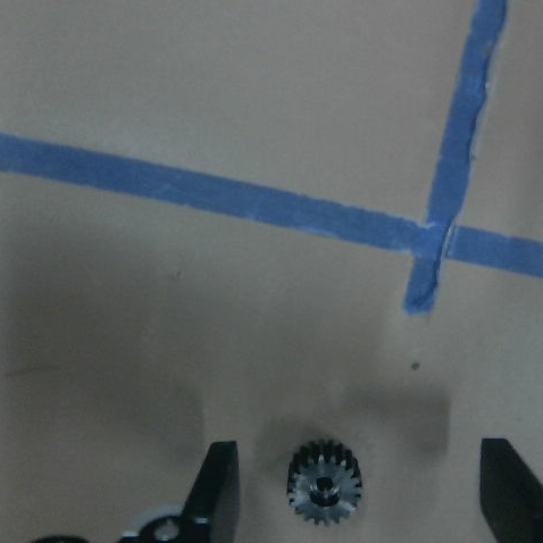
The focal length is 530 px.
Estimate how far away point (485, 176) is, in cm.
14.9
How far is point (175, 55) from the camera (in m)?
0.143
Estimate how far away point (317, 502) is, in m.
0.155
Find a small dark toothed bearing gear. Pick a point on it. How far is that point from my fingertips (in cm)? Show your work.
Where the fingertips would meet: at (357, 461), depth ≈ 16.0 cm
Small dark toothed bearing gear: at (325, 477), depth ≈ 15.5 cm
Ahead = object depth - fingertip depth = 15.5 - 16.0 = -0.5 cm
Right of the fingertips ≈ -1.0 cm
Down from the fingertips ≈ 0.3 cm
Straight-line distance = √(ahead² + right² + down²) = √((-0.5)² + (-1.0)² + 0.3²) = 1.2 cm
